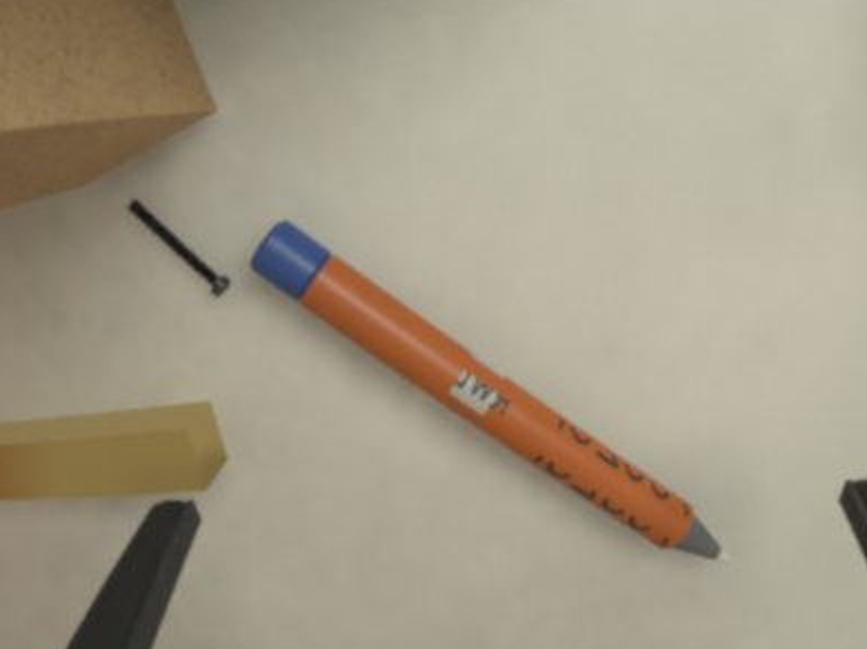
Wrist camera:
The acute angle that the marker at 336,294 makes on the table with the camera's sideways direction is 36°.
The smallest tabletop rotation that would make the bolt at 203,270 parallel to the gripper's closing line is 45°.
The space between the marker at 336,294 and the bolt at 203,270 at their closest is 0.8 cm.
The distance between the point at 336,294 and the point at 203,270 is 3.1 cm.
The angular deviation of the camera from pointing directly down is 18°.
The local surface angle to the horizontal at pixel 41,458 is 0°.
